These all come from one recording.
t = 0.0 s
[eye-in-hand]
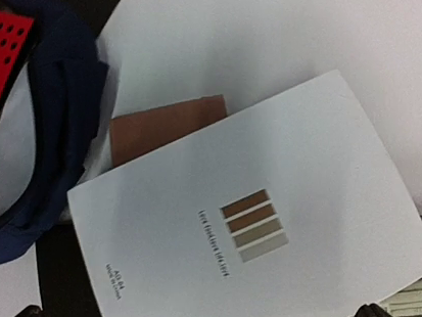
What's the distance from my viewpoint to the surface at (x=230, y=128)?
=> about 24.2 centimetres
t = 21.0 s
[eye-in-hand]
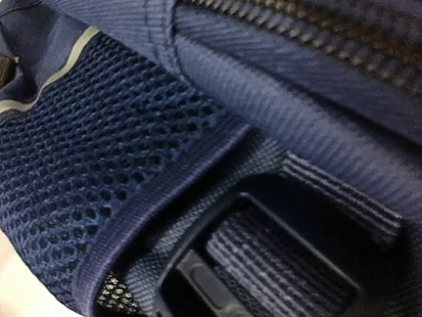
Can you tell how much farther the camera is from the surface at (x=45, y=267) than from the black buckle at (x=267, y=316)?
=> about 2.6 centimetres
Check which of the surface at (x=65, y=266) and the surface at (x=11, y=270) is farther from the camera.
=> the surface at (x=11, y=270)
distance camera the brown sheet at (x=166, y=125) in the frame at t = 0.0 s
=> about 30.4 centimetres
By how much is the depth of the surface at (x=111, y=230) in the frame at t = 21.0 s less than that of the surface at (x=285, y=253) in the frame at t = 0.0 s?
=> 13.8 centimetres
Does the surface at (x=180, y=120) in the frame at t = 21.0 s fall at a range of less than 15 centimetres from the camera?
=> yes
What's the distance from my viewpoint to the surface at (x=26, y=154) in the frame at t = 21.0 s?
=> about 9.2 centimetres
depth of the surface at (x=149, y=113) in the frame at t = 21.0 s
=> about 8.2 centimetres
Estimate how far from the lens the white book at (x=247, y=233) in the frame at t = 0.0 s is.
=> about 21.8 centimetres
